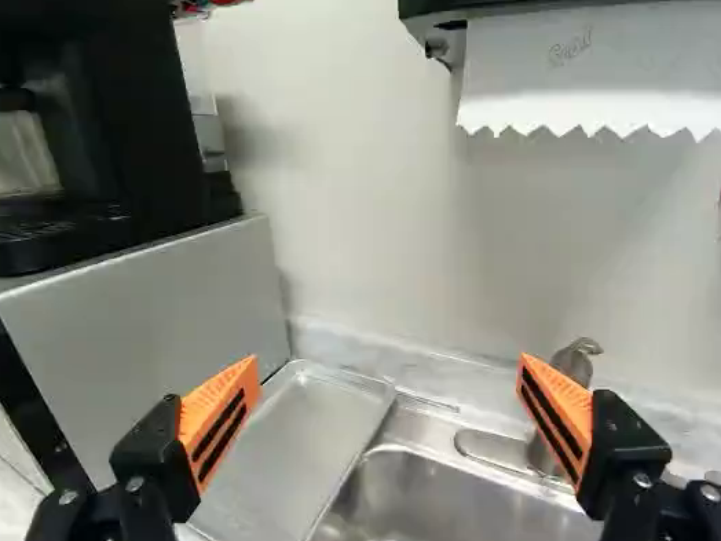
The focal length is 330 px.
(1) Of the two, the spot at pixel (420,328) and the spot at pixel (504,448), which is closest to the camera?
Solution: the spot at pixel (504,448)
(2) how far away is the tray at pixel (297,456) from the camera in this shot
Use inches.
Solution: ~19.3 inches
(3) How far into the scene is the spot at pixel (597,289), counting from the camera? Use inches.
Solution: ~17.2 inches
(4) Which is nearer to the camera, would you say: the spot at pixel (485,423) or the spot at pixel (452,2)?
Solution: the spot at pixel (452,2)
